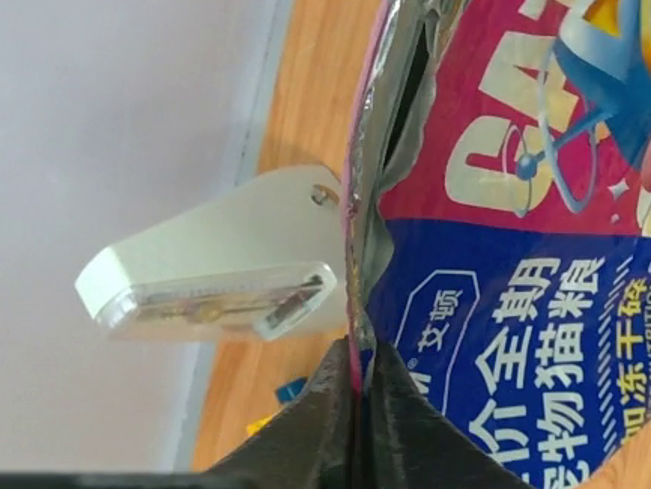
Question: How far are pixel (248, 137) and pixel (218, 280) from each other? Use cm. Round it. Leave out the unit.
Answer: 20

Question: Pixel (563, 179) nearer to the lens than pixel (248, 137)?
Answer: Yep

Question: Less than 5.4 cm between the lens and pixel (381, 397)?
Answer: Nope

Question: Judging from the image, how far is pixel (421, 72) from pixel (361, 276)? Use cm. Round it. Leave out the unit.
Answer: 4

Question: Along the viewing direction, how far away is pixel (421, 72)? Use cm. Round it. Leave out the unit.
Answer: 12

